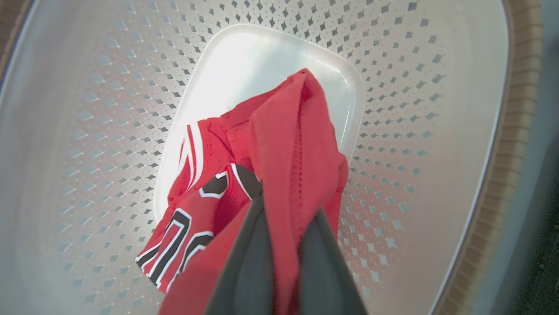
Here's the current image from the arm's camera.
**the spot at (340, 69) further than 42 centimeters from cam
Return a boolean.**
False

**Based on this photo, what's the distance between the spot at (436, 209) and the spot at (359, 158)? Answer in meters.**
They're about 0.092 meters apart.

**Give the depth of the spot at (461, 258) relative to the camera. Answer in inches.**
It's roughly 4.0 inches from the lens.

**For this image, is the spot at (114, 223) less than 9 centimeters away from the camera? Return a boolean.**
False

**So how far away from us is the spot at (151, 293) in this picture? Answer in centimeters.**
Around 17.9 centimeters.

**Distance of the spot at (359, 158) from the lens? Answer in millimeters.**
206 millimeters.

